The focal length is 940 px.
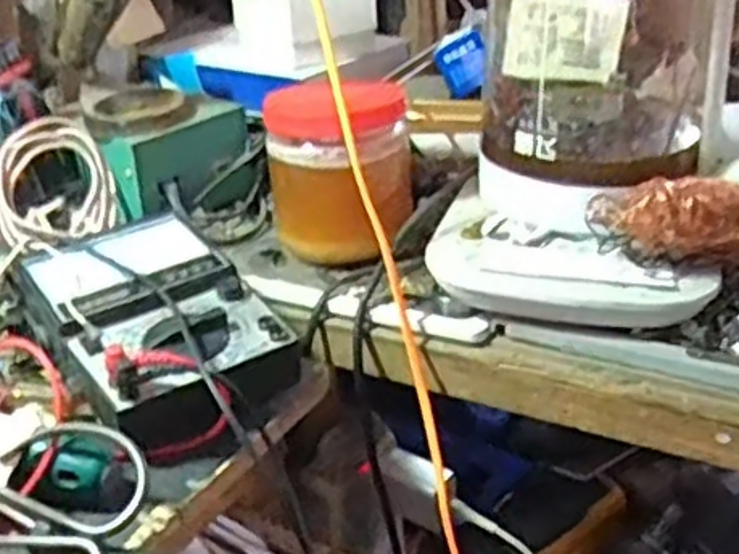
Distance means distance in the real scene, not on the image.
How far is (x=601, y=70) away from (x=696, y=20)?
0.16 meters

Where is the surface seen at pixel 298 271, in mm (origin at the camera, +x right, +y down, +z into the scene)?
(-47, -4, 625)

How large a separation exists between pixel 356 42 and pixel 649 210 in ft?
1.23

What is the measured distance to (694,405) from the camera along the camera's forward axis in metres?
0.48

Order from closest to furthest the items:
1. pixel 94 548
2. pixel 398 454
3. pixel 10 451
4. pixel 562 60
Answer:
pixel 94 548 → pixel 10 451 → pixel 398 454 → pixel 562 60

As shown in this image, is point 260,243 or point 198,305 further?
point 260,243

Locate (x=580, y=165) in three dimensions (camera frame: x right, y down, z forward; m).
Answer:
(0.125, -0.066, 0.557)

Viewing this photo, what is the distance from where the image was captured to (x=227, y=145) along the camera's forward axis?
2.310 ft

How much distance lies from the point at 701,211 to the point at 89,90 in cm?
44.7

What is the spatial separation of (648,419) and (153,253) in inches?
11.74

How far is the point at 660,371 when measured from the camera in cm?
50.1

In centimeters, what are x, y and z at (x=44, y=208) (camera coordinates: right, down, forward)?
(-23.2, -4.9, 66.6)

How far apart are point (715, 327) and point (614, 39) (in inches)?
10.42

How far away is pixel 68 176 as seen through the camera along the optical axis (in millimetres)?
714

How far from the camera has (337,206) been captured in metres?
0.60

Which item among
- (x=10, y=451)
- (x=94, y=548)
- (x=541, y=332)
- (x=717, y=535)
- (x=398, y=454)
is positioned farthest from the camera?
(x=717, y=535)

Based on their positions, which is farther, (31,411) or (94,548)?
(31,411)

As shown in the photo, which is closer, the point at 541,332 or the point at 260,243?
the point at 541,332

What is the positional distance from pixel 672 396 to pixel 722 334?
0.05 m

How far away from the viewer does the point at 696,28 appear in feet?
1.79

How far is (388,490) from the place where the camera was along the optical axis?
0.63 m

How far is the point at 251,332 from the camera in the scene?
1.686 feet

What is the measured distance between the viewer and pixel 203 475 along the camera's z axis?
47.2 cm
